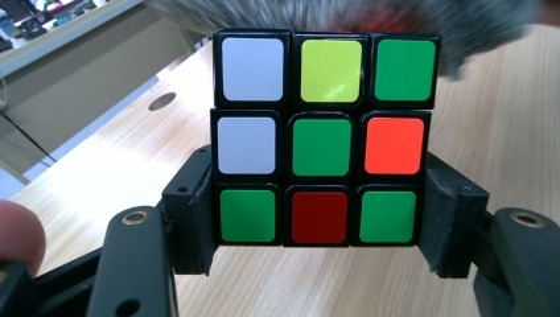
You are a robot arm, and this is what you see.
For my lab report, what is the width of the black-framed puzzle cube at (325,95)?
Roughly 61 mm

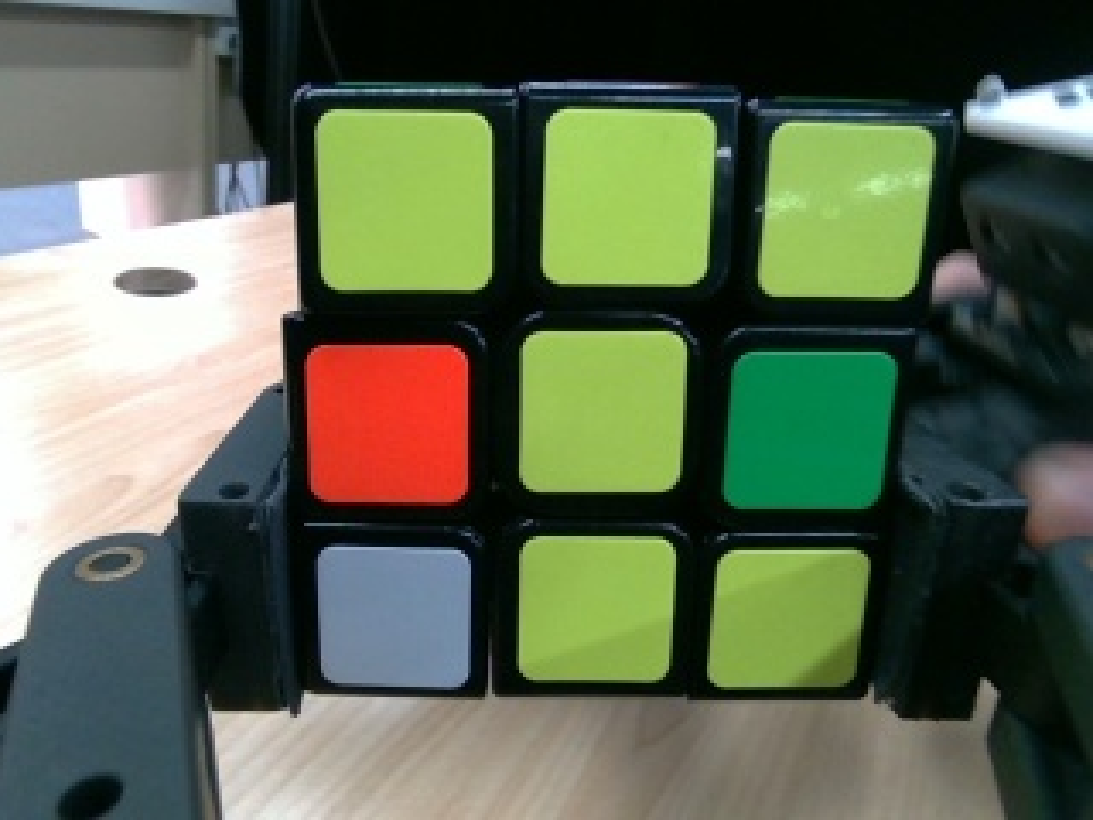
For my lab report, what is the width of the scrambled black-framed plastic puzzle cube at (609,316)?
Roughly 62 mm

